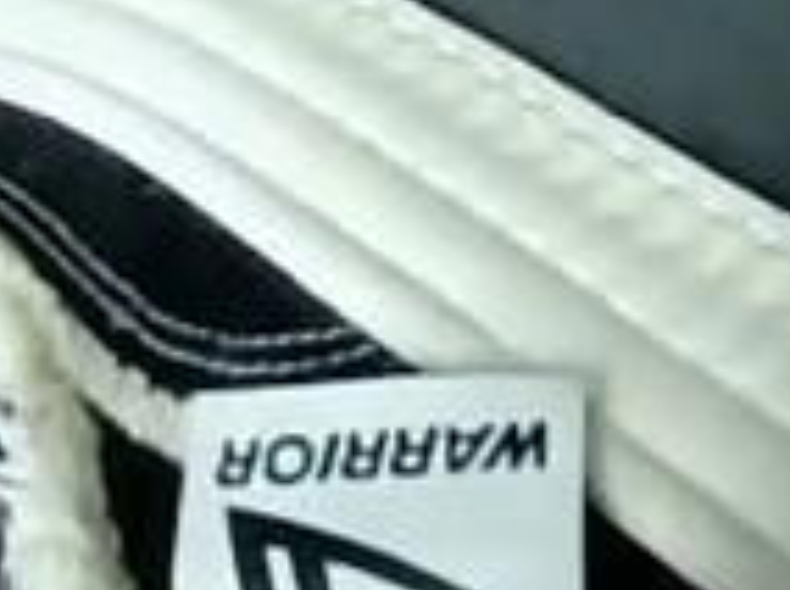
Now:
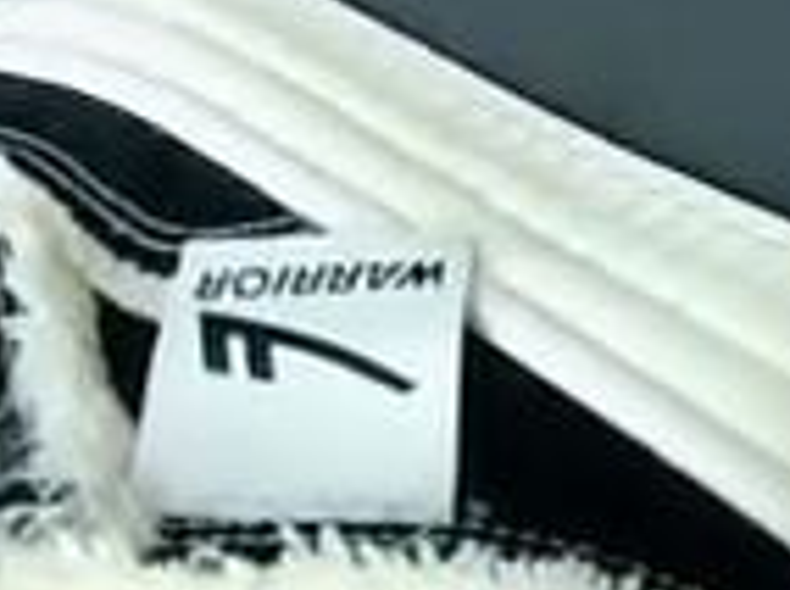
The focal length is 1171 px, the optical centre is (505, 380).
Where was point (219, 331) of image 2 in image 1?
[254, 537]
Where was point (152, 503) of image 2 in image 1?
out of view
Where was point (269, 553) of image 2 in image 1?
out of view
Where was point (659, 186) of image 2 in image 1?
out of view
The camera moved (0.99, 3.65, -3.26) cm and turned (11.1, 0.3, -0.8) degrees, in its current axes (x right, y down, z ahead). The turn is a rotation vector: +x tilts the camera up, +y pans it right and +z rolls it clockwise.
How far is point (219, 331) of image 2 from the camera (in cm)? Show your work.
Same point in image 1: (254, 537)
Lens distortion: small
With the camera's turn undone = (254, 537) rotated by (-11.1, -0.3, 0.8) degrees = (232, 774)
Disparity in y = 774 − 331 = 443 px
Pixels from centre = 774 − 380 = 394 px
Depth = (focal length × move down − pixels from centre × move ahead) ÷ disparity = (1171 × 3.65 − 394 × (-3.26)) ÷ 443 = (4274.15 − (-1284.44)) ÷ 443 = 5558.59 ÷ 443 = 12.5 cm
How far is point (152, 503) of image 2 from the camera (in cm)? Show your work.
Same point in image 1: out of view, so can't triangulate
Estimated depth ≈ 11.2 cm
